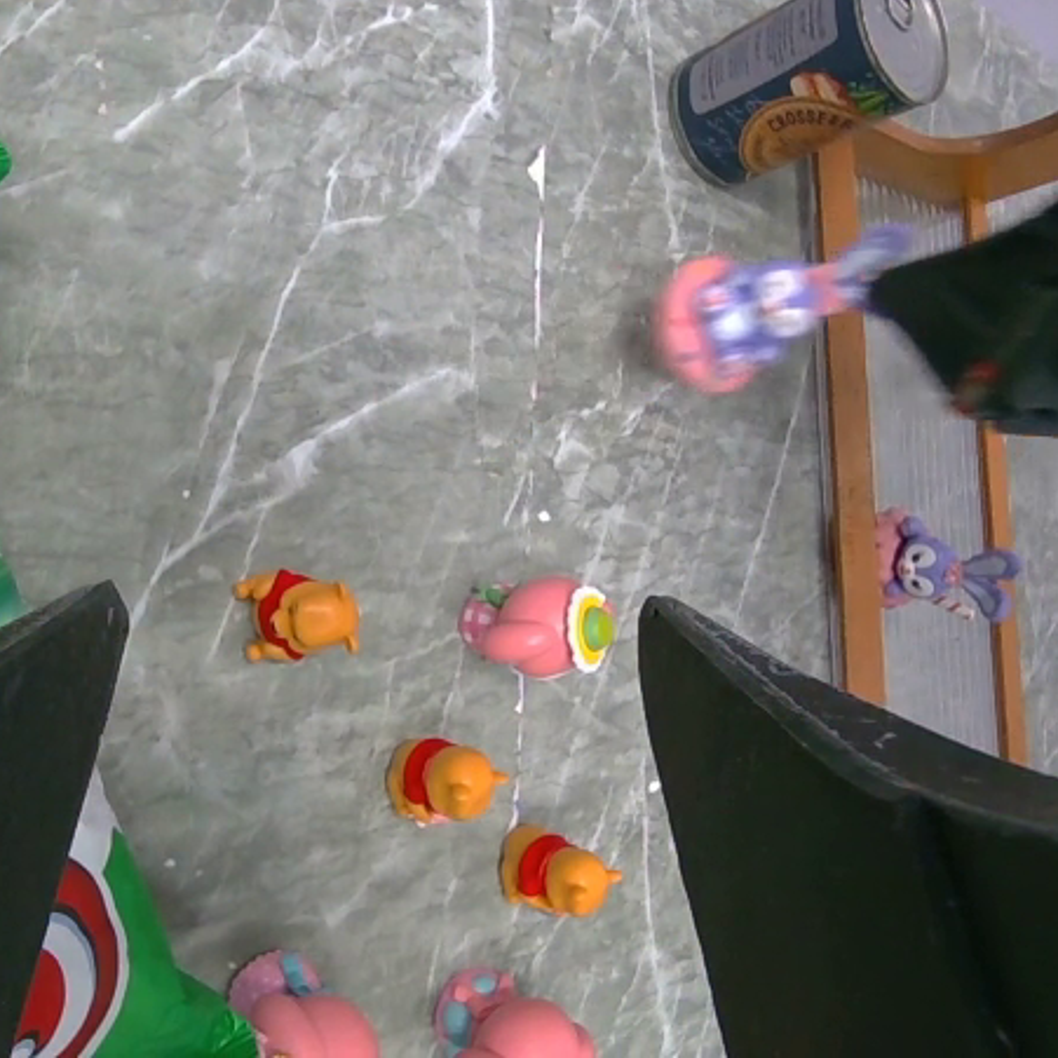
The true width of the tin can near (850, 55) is seven centimetres.
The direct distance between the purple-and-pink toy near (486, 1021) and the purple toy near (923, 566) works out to thirty-five centimetres.
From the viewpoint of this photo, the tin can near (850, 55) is forty centimetres away.
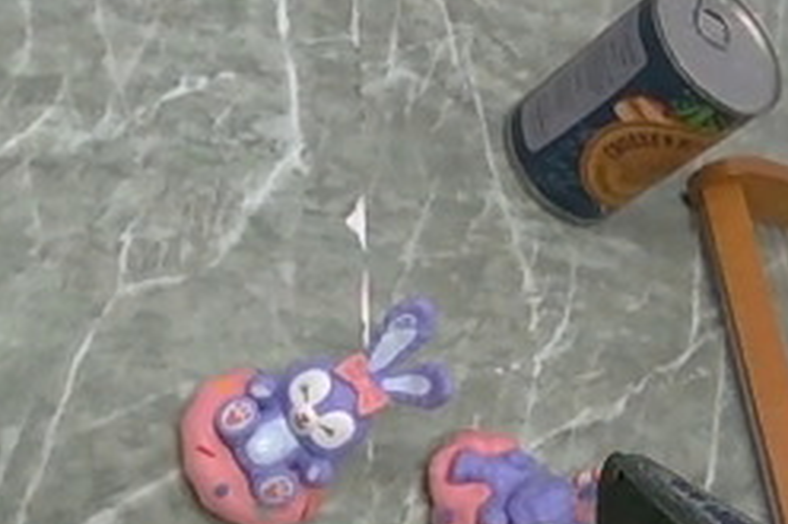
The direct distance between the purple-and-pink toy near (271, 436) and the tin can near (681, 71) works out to twenty-four centimetres.
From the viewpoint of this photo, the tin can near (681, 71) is fifty-two centimetres away.
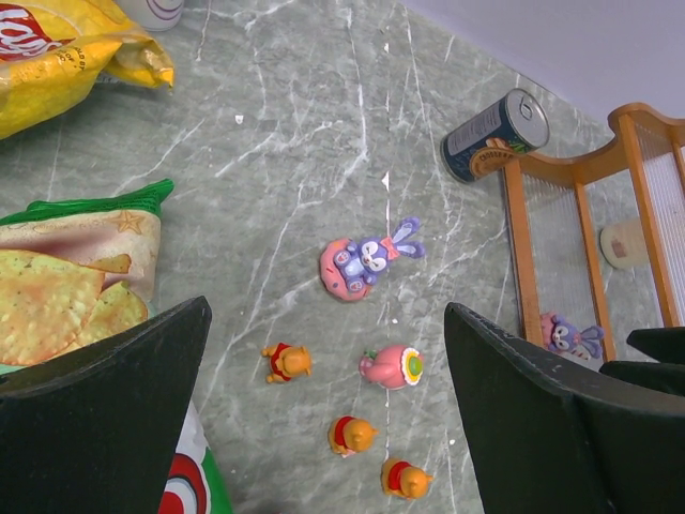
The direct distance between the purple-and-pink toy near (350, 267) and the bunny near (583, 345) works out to thirty-three centimetres.
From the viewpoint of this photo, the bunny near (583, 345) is fifty-one centimetres away.
